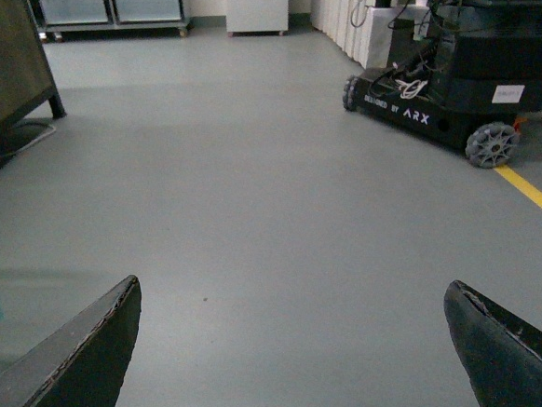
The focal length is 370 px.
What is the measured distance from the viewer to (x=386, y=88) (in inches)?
58.35

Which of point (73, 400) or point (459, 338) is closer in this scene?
point (73, 400)

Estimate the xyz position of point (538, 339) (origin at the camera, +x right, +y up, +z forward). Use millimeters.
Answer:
(55, -28, 76)

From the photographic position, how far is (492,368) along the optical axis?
0.08 metres

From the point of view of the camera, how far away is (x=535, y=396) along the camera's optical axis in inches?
2.84

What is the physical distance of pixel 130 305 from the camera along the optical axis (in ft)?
0.30

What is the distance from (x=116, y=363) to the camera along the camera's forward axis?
3.33 inches

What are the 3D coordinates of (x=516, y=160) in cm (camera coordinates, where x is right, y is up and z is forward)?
(86.3, 15.0, 131.7)

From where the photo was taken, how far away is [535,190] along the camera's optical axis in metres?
1.16

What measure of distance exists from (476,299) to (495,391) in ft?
0.07

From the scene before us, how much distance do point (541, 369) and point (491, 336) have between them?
13 millimetres

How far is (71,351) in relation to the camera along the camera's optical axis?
2.72 inches

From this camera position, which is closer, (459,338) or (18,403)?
(18,403)

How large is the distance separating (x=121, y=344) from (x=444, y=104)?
1267 millimetres

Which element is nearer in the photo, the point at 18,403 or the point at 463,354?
the point at 18,403

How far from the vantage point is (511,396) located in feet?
0.26

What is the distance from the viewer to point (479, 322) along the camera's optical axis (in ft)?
0.28

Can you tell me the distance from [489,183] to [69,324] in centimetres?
133.6

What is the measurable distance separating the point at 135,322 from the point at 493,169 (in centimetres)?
141.9

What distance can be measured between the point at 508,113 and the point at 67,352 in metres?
1.34

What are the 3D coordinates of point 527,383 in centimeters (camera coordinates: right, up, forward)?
(5.1, -3.6, 7.4)
